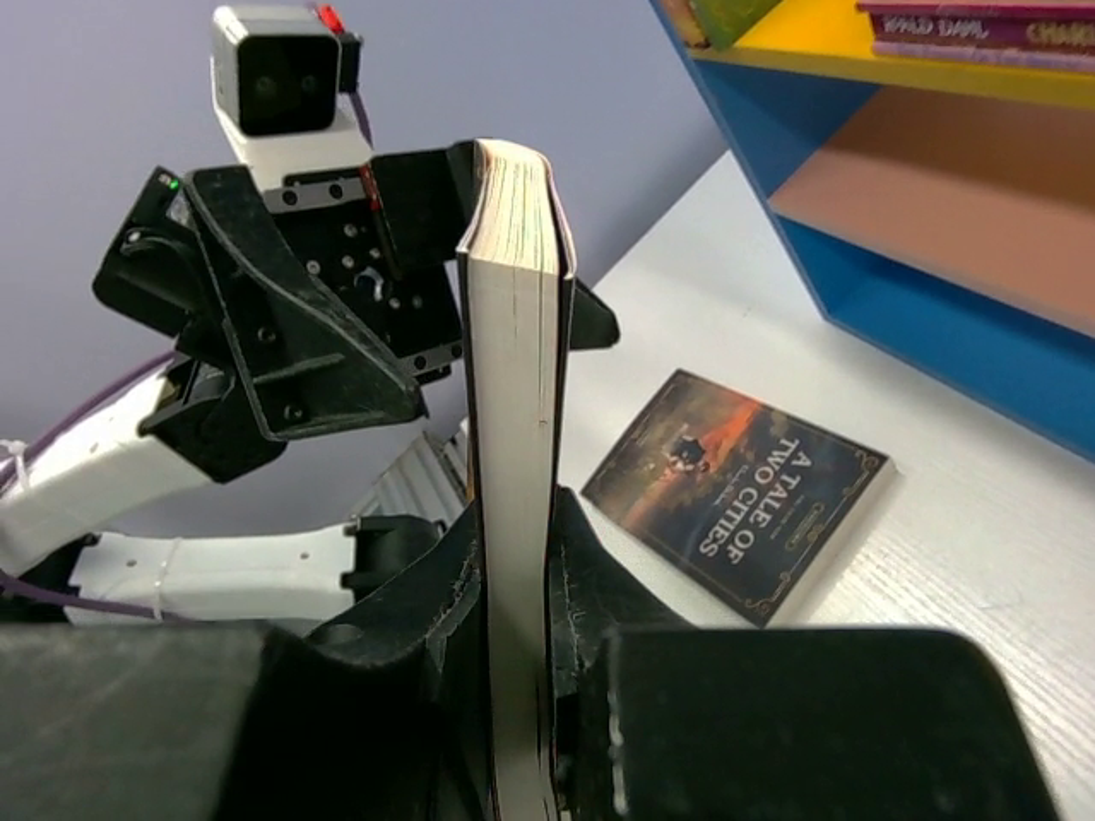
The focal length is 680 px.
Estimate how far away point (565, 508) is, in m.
0.126
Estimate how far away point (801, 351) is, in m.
0.558
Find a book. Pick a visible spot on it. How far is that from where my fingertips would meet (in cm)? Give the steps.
Where the fingertips would meet: pixel (526, 502), depth ≈ 14.9 cm
Book: pixel (736, 488), depth ≈ 50.2 cm
Forward = object depth - fingertip depth = 50.2 - 14.9 = 35.3 cm
Right of the fingertips ≈ 14.3 cm
Down from the fingertips ≈ 3.5 cm
Total distance = sqrt(forward^2 + right^2 + down^2) = sqrt(35.3^2 + 14.3^2 + 3.5^2) = 38.2 cm
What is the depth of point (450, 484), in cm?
74.3
